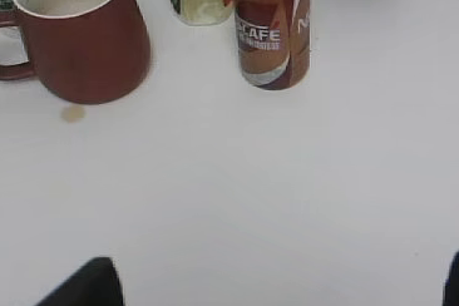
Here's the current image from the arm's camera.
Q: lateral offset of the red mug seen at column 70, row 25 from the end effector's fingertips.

left: 13.9 centimetres

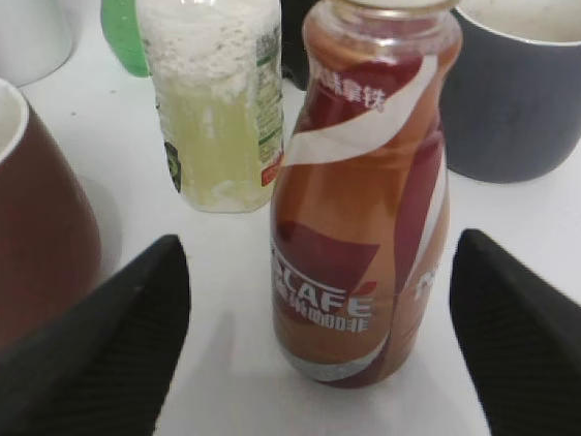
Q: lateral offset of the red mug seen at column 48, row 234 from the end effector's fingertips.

left: 9.0 centimetres

